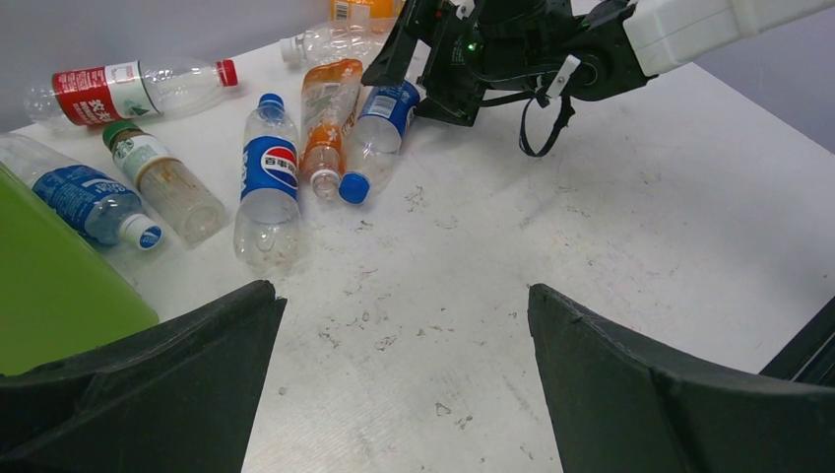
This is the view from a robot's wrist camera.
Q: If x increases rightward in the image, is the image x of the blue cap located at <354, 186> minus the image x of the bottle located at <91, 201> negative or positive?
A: positive
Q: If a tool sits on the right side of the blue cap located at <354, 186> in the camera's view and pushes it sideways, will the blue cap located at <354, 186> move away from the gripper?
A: yes
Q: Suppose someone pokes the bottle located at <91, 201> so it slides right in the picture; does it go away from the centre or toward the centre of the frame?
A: toward the centre
